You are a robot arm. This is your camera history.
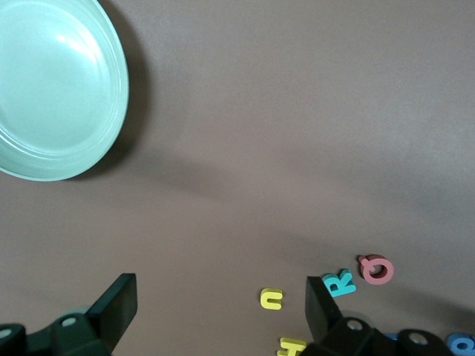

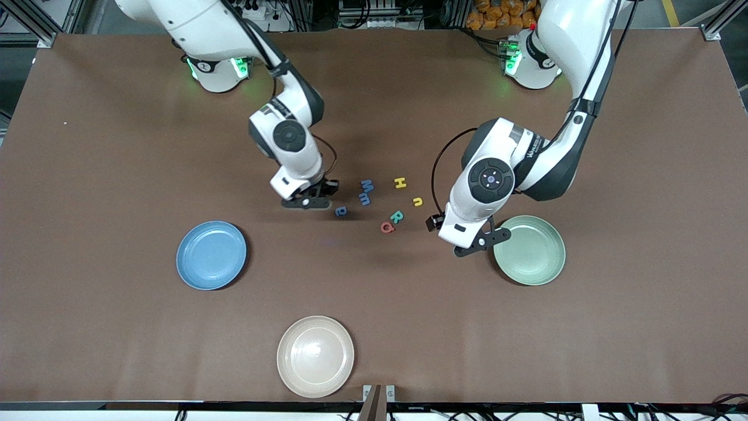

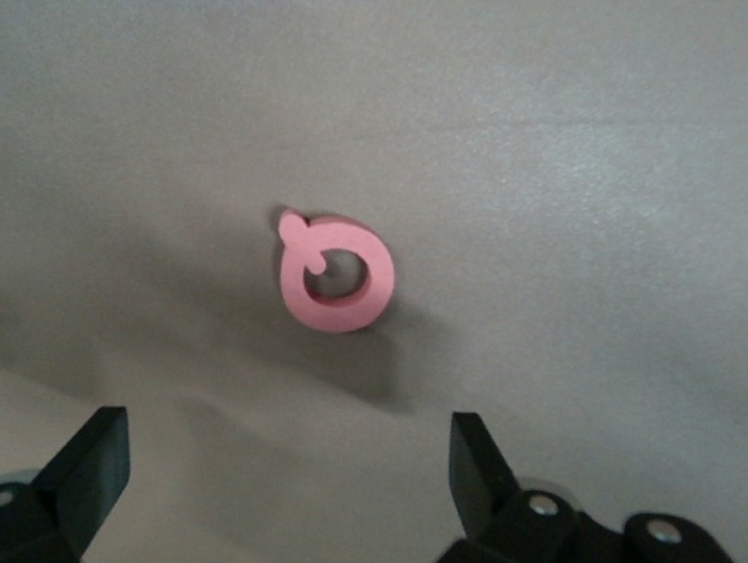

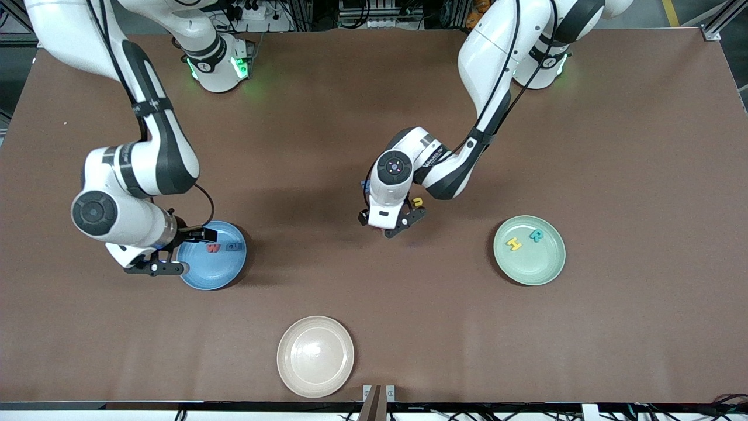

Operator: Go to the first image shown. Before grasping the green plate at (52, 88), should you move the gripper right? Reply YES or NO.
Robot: NO
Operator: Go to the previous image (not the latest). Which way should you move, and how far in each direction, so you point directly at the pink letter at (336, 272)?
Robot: right 1.4 cm and up 5.0 cm
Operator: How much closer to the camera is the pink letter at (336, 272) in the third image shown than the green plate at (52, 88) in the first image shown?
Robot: 12.6 cm
